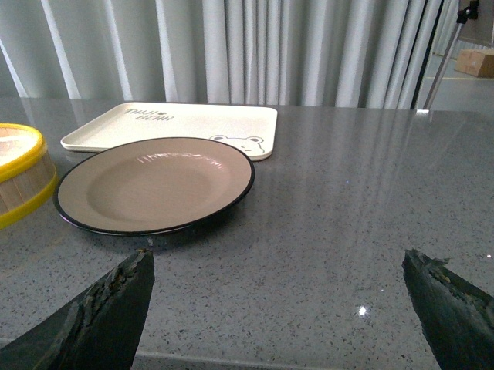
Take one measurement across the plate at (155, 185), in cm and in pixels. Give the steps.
Physical size ≈ 21.4 cm
Edges: (55, 195), (254, 177)
Size in the image = √((254 − 55)² + (195 − 177)²) = 200 px
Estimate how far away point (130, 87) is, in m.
0.813
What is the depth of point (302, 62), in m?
0.752
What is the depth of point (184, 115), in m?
0.705
